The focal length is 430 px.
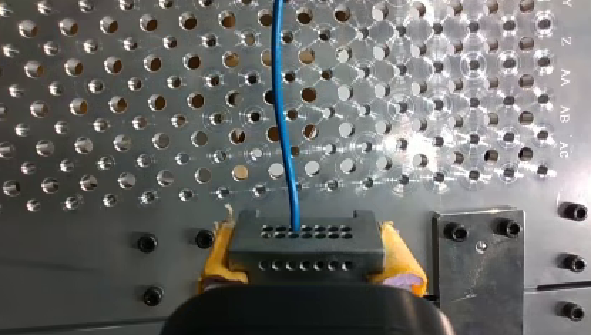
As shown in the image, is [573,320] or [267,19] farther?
[573,320]

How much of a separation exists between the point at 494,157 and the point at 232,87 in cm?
15.1

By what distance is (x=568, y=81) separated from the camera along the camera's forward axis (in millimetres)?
239

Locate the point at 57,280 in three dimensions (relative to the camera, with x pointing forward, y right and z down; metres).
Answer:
(0.234, -0.130, 0.061)

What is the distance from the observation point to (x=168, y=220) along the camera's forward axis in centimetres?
23.4

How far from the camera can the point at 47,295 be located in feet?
0.770

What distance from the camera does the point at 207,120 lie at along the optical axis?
0.230 m

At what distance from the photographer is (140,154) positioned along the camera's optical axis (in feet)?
0.754

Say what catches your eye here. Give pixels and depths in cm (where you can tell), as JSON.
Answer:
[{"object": "dark connector", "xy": [305, 244], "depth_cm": 11.7}, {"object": "blue cable", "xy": [282, 119]}]

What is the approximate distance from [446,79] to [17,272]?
25.5 cm

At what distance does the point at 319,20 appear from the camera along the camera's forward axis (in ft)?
0.748

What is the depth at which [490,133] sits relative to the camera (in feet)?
0.785

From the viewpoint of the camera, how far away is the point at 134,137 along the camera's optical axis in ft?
0.750

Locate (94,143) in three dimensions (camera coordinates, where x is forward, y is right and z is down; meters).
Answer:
(0.228, -0.106, -0.013)

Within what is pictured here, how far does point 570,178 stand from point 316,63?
0.159 metres

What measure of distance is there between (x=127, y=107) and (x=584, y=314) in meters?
0.284

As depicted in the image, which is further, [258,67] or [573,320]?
[573,320]
